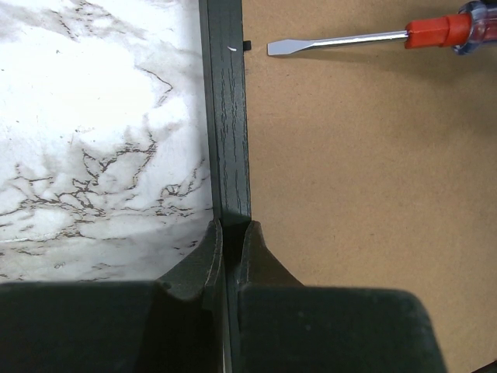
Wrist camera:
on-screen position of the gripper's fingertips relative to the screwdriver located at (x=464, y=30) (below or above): below
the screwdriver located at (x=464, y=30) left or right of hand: right
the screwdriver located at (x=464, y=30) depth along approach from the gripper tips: 2 inches
